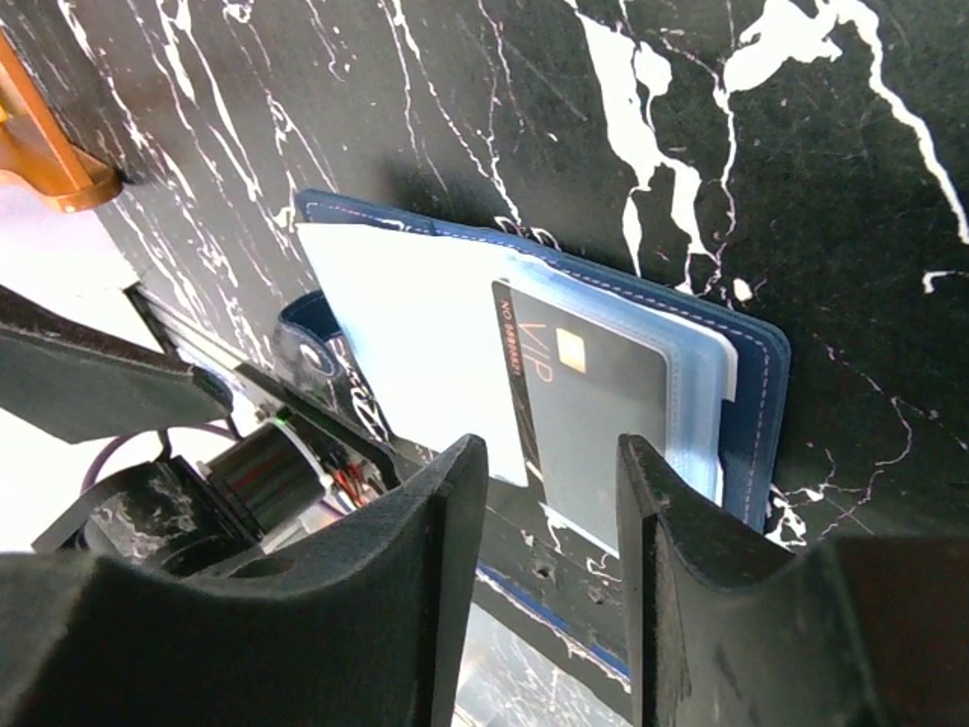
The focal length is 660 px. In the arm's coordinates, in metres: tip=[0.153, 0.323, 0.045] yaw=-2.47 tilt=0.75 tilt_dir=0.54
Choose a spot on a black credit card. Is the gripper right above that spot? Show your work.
Black credit card: at (586, 374)
Going straight down, the gripper lands at: (603, 399)
Offset right in the picture ≈ -0.006 m
Offset up in the picture ≈ 0.006 m
Picture right, in the arm's axes = (cos(yaw), sin(yaw)) = (cos(-2.47), sin(-2.47)) = (-0.783, -0.622)
Picture up, in the arm's axes = (-sin(yaw), cos(yaw)) = (0.622, -0.783)
Move = offset right × picture right + offset up × picture up = -0.006 × (-0.783, -0.622) + 0.006 × (0.622, -0.783) = (0.008, -0.001) m
Goal = tip + move = (0.153, 0.323) + (0.008, -0.001) = (0.161, 0.322) m
Distance to move = √(0.008² + (-0.001)²) = 0.008 m
Lined up (within 0.02 m)? 0.008 < 0.02, so yes
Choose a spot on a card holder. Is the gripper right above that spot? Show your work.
Card holder: at (765, 356)
Going straight down, the gripper lands at: (603, 399)
Offset right in the picture ≈ 0.033 m
Offset up in the picture ≈ 0.030 m
Picture right, in the arm's axes = (cos(yaw), sin(yaw)) = (cos(-2.47), sin(-2.47)) = (-0.783, -0.622)
Picture up, in the arm's axes = (-sin(yaw), cos(yaw)) = (0.622, -0.783)
Move = offset right × picture right + offset up × picture up = 0.033 × (-0.783, -0.622) + 0.030 × (0.622, -0.783) = (-0.007, -0.044) m
Goal = tip + move = (0.153, 0.323) + (-0.007, -0.044) = (0.146, 0.279) m
Distance to move = √((-0.007)² + (-0.044)²) = 0.045 m
Lined up (within 0.02 m)? 0.045 ≥ 0.02, so no
